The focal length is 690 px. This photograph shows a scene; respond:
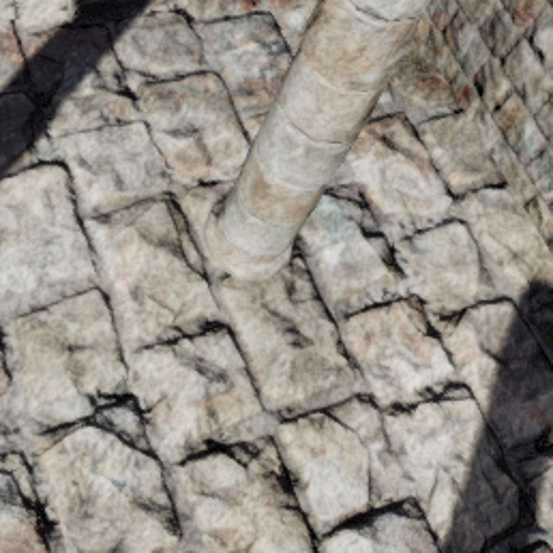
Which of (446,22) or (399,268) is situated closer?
(399,268)

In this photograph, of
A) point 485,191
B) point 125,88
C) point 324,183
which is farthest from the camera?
point 485,191

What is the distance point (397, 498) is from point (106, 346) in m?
2.40

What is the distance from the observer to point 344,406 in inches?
217

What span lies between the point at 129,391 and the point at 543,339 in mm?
3538

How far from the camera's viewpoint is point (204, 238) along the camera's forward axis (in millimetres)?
5620

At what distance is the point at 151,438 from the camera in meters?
5.05

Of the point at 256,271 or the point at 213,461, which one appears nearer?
the point at 213,461

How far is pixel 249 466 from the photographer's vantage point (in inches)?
203

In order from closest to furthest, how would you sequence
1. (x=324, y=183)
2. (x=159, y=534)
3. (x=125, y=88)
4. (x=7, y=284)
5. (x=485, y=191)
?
(x=324, y=183) < (x=159, y=534) < (x=7, y=284) < (x=125, y=88) < (x=485, y=191)

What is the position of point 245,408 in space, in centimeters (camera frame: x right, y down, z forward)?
(-24, 93, 530)

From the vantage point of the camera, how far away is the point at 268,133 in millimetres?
4100

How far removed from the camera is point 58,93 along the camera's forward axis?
19.3ft

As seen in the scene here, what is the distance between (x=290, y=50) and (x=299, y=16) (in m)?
0.49

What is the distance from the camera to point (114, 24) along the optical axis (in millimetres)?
6283

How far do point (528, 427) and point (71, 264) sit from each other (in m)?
3.85

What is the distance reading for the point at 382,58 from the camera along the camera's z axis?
323cm

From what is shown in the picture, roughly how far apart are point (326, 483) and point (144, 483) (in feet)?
4.29

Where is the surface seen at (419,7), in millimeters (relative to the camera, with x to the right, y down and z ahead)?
(638, -1212, 2952)

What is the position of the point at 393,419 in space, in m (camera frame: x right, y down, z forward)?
(0.88, 1.04, 5.58)

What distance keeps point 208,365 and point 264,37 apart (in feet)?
11.0

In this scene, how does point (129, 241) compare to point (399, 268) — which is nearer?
point (129, 241)

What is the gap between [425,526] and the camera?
5.36m
